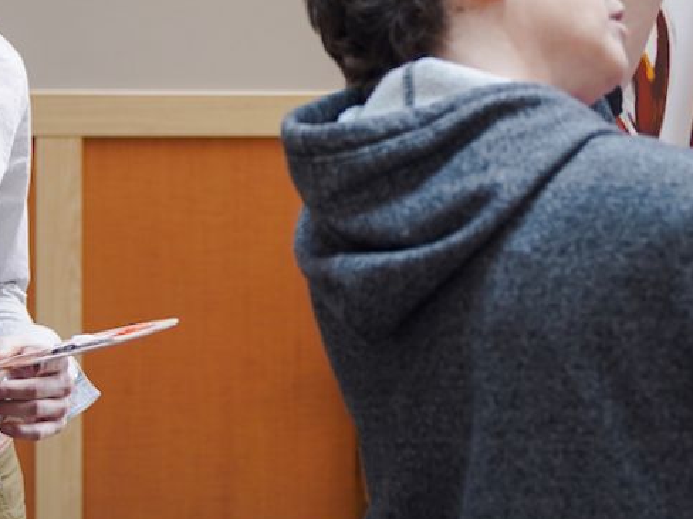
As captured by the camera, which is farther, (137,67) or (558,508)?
(137,67)

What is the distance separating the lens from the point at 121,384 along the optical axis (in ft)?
12.4

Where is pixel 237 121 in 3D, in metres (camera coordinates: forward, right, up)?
(3.77, -0.26, 0.34)

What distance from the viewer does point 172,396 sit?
12.5 feet

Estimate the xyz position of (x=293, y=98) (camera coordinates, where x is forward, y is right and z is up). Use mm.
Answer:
(3798, -131, 397)

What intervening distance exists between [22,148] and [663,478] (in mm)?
1196

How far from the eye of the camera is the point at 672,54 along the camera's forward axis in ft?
5.66

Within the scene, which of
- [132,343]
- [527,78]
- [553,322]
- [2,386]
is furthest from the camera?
[132,343]

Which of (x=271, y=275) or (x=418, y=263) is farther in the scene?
(x=271, y=275)

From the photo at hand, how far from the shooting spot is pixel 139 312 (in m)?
3.79

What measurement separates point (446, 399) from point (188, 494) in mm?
2740

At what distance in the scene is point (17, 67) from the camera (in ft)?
6.67

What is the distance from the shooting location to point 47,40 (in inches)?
148

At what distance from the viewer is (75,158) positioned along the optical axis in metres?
3.73

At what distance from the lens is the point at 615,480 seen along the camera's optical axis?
3.57 feet

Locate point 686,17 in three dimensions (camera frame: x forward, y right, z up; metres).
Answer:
(1.68, 0.38, 0.27)

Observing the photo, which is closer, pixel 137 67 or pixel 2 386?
pixel 2 386

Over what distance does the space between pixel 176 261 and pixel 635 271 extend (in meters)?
2.81

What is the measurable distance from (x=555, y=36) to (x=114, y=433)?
2.70 meters

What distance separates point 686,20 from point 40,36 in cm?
237

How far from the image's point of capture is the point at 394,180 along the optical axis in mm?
1140

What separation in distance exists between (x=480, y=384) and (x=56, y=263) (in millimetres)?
2726

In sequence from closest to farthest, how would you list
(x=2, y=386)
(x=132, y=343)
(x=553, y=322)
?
(x=553, y=322)
(x=2, y=386)
(x=132, y=343)
